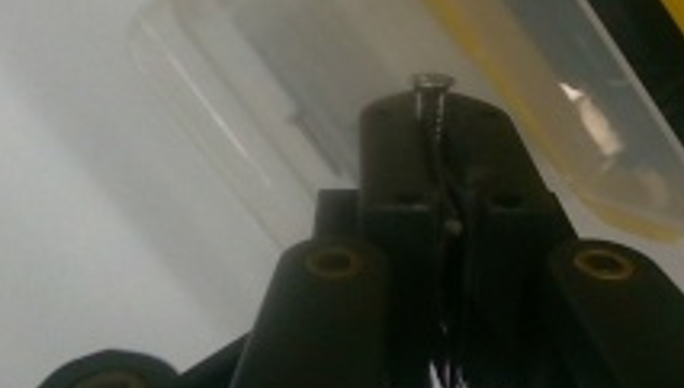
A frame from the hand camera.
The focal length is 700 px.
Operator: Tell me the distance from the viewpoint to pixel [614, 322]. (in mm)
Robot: Roughly 65 mm from the viewpoint.
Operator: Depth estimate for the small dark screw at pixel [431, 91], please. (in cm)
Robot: Estimated at 12 cm.
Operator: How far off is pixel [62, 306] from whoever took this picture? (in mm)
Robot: Roughly 234 mm.
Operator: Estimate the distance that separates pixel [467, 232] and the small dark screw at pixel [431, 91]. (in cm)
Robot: Best guess: 4 cm.
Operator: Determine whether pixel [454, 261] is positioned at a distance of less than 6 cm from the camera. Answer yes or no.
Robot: No
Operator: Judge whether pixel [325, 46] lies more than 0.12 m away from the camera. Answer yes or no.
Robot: Yes
